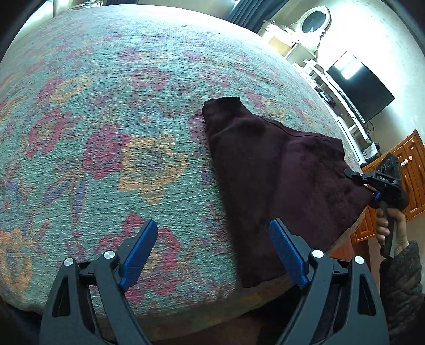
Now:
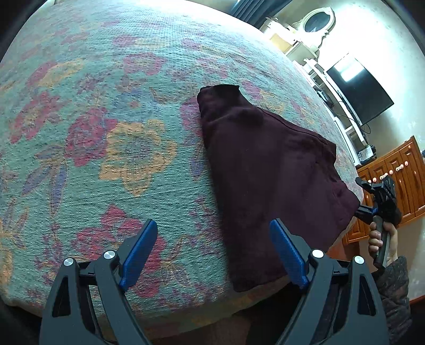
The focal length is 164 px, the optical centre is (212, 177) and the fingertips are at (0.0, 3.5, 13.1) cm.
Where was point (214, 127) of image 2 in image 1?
[218, 139]
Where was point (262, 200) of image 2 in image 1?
[267, 204]
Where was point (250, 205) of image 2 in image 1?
[254, 208]
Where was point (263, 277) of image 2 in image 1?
[267, 274]
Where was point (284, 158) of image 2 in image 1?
[286, 163]
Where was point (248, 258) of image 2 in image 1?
[252, 257]
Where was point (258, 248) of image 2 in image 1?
[261, 248]
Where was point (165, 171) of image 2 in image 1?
[178, 181]
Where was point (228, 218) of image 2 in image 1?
[234, 221]
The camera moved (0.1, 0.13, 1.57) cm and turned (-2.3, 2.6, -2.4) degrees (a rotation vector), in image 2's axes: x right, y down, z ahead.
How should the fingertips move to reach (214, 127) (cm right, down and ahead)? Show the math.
In image 1: (218, 139)
Lens distortion: small
Corrected for the turn = (218, 139) rotated by (2.3, -2.6, 2.4) degrees = (212, 132)
Parallax in y = 132 − 127 = 5 px, too small to triangulate
Depth ≈ 16.8 cm
Right of the camera ≈ 0.2 cm
Down from the camera ≈ -5.3 cm
From the fingertips = (right, down, depth) − fingertips = (0.2, -5.3, 16.8) − (0.0, 3.5, 13.1) = (0.2, -8.8, 3.7) cm
Between the fingers? no
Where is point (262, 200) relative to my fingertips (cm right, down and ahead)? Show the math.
In image 1: (267, 204)
Lens distortion: small
Corrected for the turn = (267, 204) rotated by (2.3, -2.6, 2.4) degrees = (258, 199)
Parallax in x = 258 − 262 = -4 px, too small to triangulate
Depth ≈ 16.2 cm
Right of the camera ≈ 5.1 cm
Down from the camera ≈ 2.3 cm
From the fingertips = (right, down, depth) − fingertips = (5.1, 2.3, 16.2) − (0.0, 3.5, 13.1) = (5.1, -1.2, 3.1) cm
Between the fingers? no
